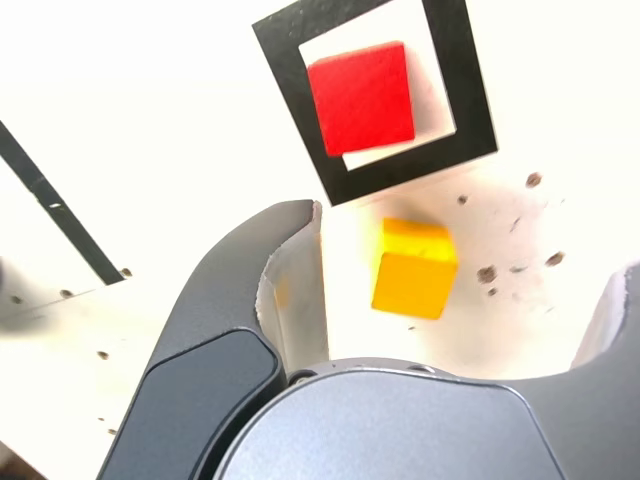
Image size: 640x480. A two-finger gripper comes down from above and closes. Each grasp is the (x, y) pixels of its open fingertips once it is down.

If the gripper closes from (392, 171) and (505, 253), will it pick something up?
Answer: No

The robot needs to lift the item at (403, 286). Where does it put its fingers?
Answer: [[358, 251], [461, 264]]

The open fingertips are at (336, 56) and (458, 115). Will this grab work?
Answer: No

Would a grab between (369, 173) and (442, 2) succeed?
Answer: Yes

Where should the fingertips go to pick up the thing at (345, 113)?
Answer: [[304, 106], [430, 78]]

